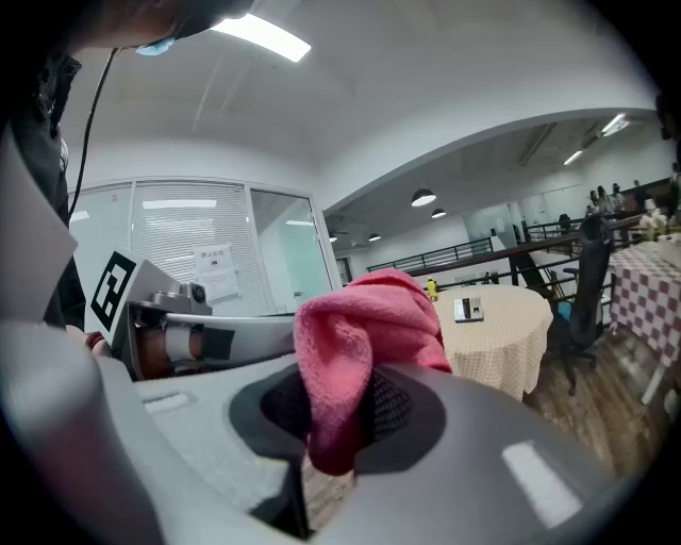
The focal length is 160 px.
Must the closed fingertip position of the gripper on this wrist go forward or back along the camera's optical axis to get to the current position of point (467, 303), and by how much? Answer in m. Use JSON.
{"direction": "forward", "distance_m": 0.689}

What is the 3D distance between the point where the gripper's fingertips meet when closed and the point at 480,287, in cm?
161.1

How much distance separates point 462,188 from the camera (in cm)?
536.6

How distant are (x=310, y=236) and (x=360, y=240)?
422.3cm

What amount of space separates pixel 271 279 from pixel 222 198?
1035 mm

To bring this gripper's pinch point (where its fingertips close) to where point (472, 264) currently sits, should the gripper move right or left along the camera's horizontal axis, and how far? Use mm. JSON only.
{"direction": "right", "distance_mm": 1388}

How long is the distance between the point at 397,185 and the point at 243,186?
531.0 centimetres

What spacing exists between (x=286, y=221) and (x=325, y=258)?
29.53 inches

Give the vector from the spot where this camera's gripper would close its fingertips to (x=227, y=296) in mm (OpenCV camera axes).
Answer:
(-1040, 176, 1172)

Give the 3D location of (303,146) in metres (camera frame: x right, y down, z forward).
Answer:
(-0.670, -2.217, 2.381)

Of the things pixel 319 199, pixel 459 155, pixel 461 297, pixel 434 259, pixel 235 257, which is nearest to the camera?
pixel 461 297

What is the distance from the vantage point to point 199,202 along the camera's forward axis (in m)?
1.202

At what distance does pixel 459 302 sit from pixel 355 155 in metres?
2.271

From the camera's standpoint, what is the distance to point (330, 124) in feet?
7.378

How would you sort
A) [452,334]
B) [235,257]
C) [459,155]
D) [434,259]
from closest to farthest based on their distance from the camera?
[452,334] < [235,257] < [459,155] < [434,259]

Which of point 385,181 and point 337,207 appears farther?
point 337,207

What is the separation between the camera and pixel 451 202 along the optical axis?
19.521 feet

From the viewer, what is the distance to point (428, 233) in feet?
23.181

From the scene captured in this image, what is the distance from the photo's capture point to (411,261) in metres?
7.753

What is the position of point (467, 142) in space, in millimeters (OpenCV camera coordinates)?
(1397, -1435, 1205)

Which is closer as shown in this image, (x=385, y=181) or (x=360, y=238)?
(x=385, y=181)

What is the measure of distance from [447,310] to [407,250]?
7357 mm

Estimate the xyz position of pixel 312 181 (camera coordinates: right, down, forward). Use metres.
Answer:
(-0.480, -1.474, 2.404)

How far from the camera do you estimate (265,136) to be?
6.077ft

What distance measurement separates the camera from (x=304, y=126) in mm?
2518

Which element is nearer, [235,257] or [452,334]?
[452,334]

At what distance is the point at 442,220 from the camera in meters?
6.621
